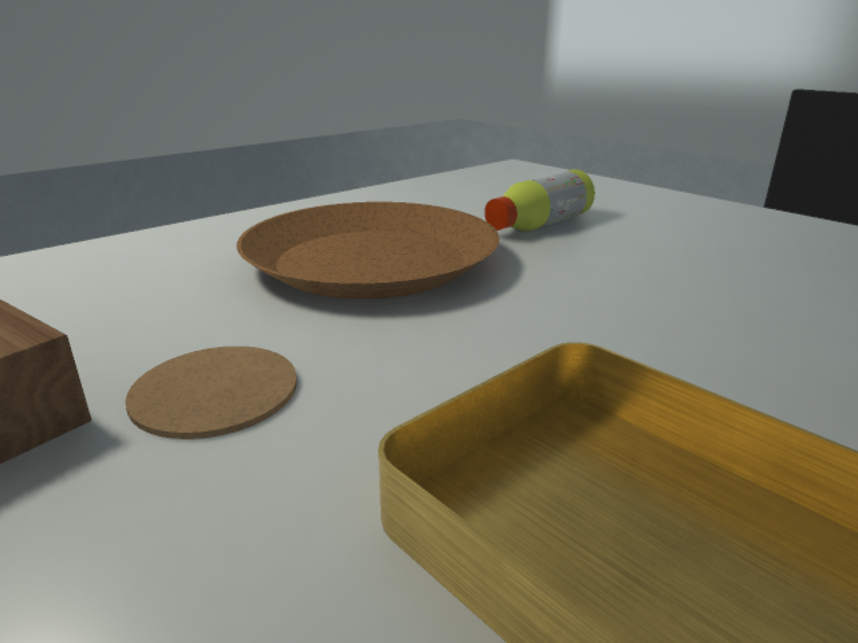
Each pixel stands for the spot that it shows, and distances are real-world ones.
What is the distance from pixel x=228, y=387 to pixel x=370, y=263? about 21.1 centimetres
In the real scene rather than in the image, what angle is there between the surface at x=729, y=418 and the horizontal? about 90 degrees
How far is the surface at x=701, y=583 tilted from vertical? about 90 degrees
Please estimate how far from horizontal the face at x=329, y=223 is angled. about 39 degrees
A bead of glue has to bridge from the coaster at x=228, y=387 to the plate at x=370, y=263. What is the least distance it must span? about 6.8 centimetres
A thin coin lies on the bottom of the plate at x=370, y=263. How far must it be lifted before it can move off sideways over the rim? about 2.2 centimetres
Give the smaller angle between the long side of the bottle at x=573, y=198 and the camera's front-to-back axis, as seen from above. about 47 degrees
